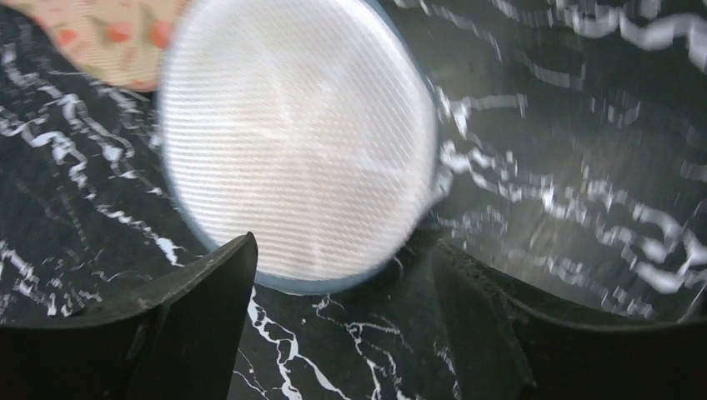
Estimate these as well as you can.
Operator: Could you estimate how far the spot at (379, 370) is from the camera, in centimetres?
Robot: 26.8 centimetres
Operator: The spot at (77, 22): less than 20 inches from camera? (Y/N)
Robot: Y
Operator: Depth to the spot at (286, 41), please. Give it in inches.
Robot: 6.9 inches
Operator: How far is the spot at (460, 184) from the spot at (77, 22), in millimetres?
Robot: 349 millimetres
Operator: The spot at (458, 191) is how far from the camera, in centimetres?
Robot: 26.7 centimetres
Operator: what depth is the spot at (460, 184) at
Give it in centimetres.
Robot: 26.7 centimetres
